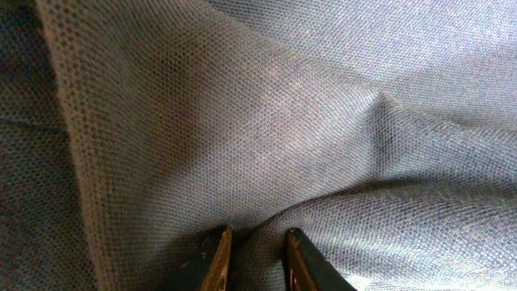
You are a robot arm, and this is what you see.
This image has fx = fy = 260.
Tell the distance of the fingers tips to the cloth at pixel x=252, y=124. (in mm) No need to be exact. Tell me briefly.
Answer:
Roughly 44 millimetres.
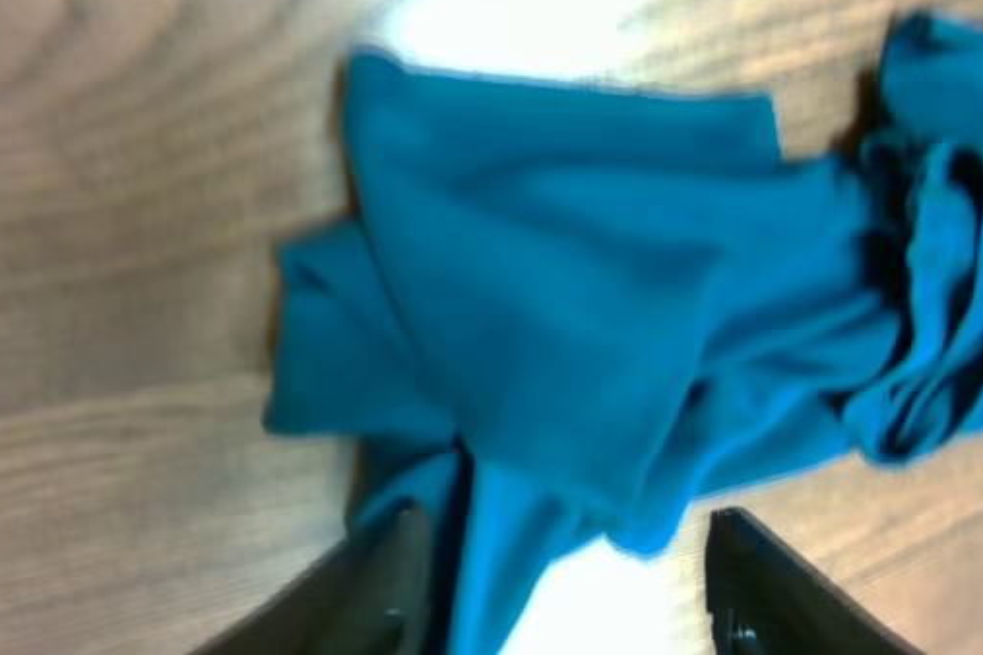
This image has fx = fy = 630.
Tell the distance of the fingers tips to the blue cloth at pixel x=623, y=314. (in mm) No need to be exact. Tell me briefly.
Answer:
Roughly 122 millimetres.
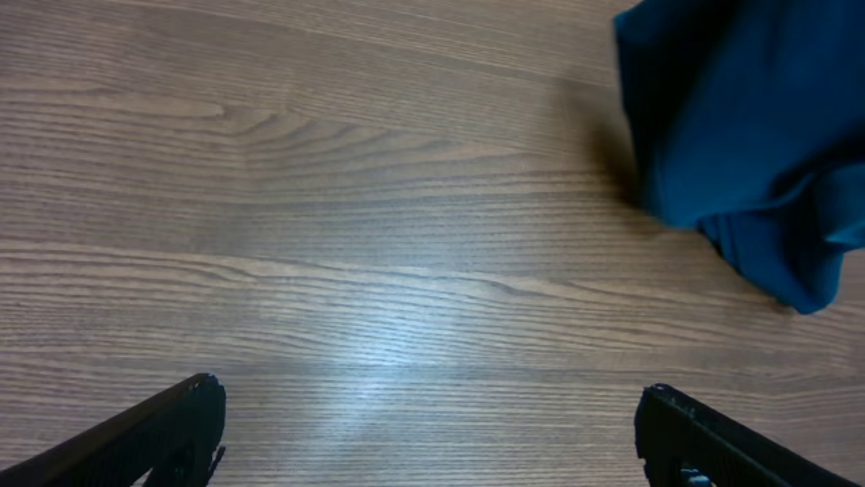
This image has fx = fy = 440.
Tell the distance of the fingers tips to the blue cloth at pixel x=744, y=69. (in mm) No need to be exact. Tell me briefly.
Answer:
Roughly 328 millimetres.
